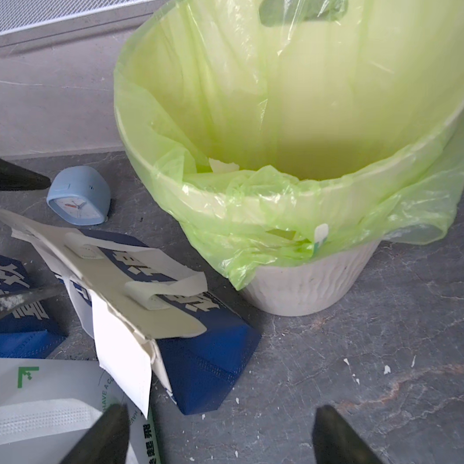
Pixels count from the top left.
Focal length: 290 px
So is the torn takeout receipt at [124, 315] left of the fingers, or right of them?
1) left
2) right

1

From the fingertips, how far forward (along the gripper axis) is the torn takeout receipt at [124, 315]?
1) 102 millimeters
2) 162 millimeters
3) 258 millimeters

1

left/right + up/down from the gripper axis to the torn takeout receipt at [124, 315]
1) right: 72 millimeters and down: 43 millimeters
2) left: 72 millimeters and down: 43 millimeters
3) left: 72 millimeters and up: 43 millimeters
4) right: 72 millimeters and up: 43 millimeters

2

